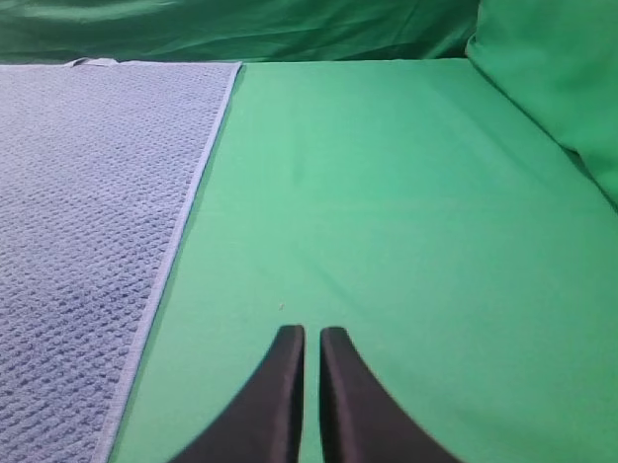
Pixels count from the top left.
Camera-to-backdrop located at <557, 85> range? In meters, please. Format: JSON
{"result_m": 0.52}

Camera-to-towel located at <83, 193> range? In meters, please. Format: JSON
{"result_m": 0.44}

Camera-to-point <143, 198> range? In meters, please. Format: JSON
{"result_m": 0.43}

